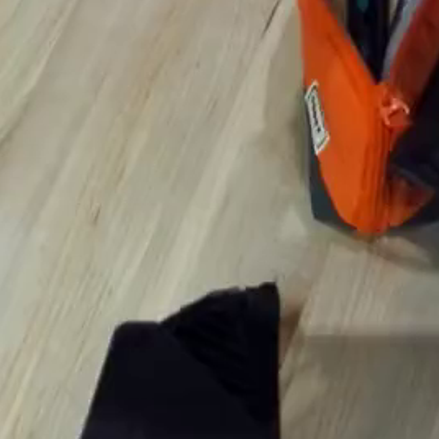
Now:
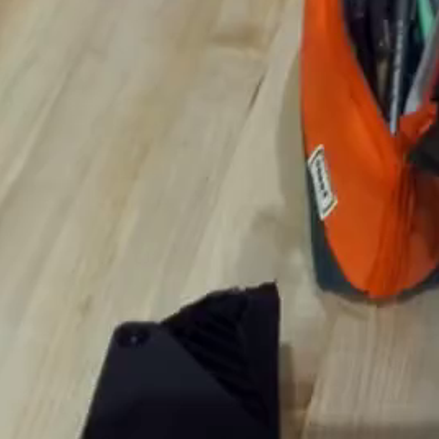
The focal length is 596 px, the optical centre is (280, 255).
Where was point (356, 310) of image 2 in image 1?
[346, 242]
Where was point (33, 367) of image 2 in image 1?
[46, 270]
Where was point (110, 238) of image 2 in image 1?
[121, 153]
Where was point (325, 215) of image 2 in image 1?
[318, 150]
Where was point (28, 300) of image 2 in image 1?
[42, 207]
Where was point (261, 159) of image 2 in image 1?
[270, 86]
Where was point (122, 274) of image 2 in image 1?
[130, 189]
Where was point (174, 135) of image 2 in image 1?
[187, 54]
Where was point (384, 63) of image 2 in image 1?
out of view
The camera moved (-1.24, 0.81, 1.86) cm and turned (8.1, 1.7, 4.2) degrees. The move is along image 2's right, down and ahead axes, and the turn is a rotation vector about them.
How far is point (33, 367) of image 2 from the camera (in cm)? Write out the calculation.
In image 1: (46, 270)
Lens distortion: small
Corrected for the turn = (46, 270) rotated by (-8.1, -1.7, -4.2) degrees = (26, 374)
Disparity in x = 26 - 33 = -7 px, too small to triangulate
Estimated depth ~ 35.1 cm
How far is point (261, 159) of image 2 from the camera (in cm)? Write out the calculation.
In image 1: (270, 86)
Lens distortion: small
Corrected for the turn = (270, 86) rotated by (-8.1, -1.7, -4.2) degrees = (244, 176)
Disparity in x = 244 - 261 = -17 px
Pixels from centre = 244 - 280 = -36 px
Depth = (focal length * move right - pixels from centre * move ahead) / disparity = (596 * (-1.24) - (-36) * 1.86) / (-17) = (-739.04 - (-66.96)) / (-17) = -672.08 / (-17) = 39.5 cm
